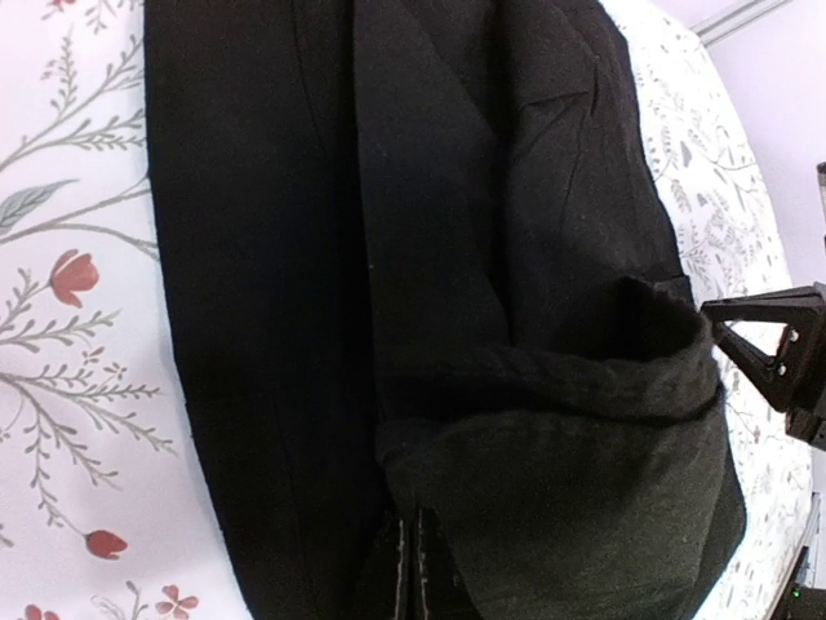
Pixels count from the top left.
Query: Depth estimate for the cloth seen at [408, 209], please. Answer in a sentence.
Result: Measured from the camera, the cloth seen at [408, 209] is 5.8 inches away.
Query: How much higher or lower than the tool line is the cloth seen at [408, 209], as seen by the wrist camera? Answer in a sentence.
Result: In the wrist view, the vertical jog that puts the tool tip in line with the cloth seen at [408, 209] is 2.1 inches up.
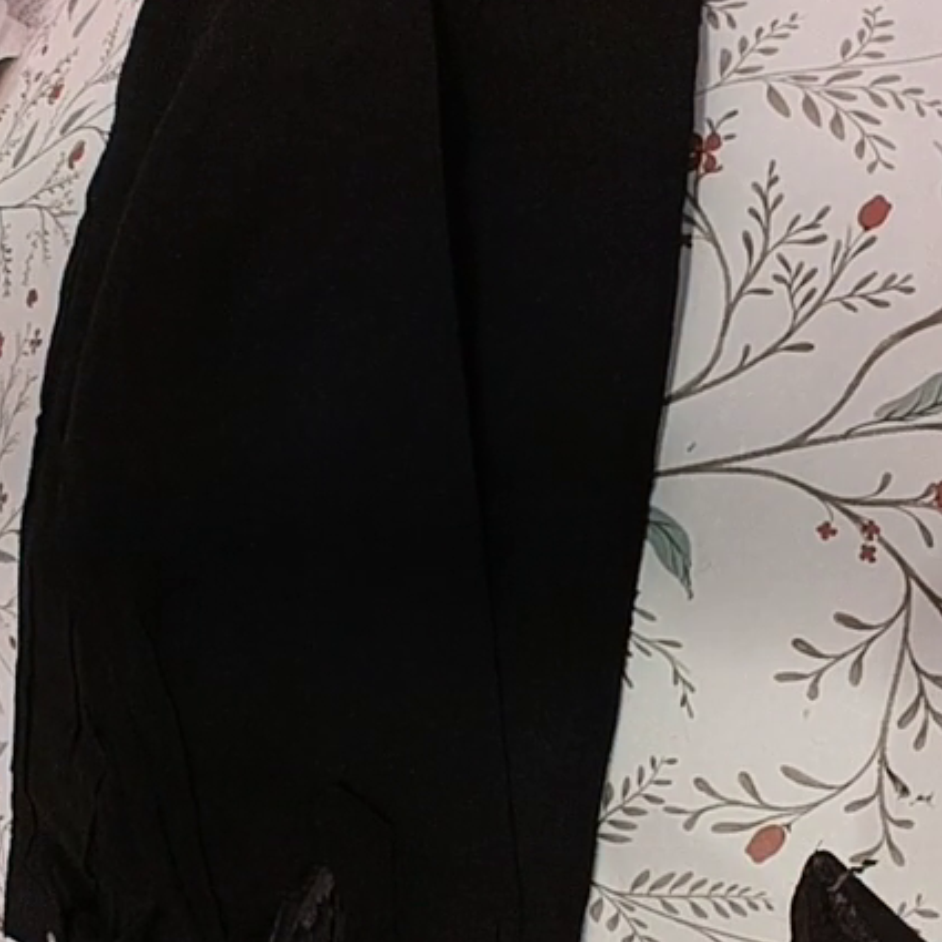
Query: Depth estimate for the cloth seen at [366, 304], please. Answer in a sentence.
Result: Measured from the camera, the cloth seen at [366, 304] is 7.9 inches away.
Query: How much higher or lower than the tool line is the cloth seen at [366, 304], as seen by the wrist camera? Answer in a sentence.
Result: In the wrist view, the vertical jog that puts the tool tip in line with the cloth seen at [366, 304] is 2.1 inches up.
